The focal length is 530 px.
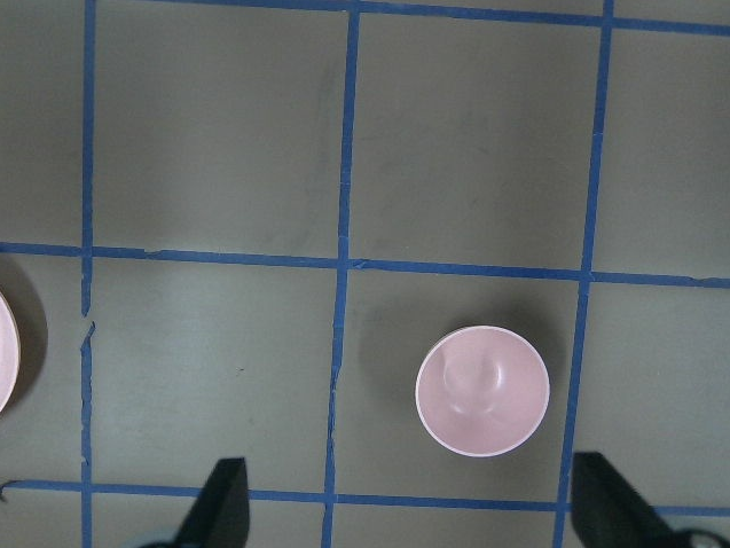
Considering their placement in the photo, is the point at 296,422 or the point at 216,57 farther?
the point at 296,422

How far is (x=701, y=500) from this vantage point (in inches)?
21.48

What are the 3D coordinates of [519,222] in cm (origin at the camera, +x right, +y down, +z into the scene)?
(14.9, -4.9, 51.2)

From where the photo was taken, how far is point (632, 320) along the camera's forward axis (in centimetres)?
52.4

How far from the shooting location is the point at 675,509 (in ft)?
1.793

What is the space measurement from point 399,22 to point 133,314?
373 mm

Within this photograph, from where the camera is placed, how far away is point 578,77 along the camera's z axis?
19.60 inches

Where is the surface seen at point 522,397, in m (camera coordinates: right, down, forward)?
(0.148, 0.116, 0.499)

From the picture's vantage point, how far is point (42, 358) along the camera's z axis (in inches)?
20.33

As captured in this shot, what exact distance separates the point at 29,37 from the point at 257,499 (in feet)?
1.606

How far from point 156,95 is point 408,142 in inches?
9.36

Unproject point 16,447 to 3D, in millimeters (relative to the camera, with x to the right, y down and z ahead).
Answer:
(-346, 173, 526)

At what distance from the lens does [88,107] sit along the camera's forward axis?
493mm

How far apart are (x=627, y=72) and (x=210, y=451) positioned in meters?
0.543

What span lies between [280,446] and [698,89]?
0.530 m

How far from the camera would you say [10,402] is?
20.49 inches

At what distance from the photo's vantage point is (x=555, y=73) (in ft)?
1.631

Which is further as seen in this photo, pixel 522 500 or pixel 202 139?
pixel 522 500

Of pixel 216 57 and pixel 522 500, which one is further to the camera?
pixel 522 500

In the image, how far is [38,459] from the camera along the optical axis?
20.78 inches

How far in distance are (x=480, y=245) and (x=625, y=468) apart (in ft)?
0.901
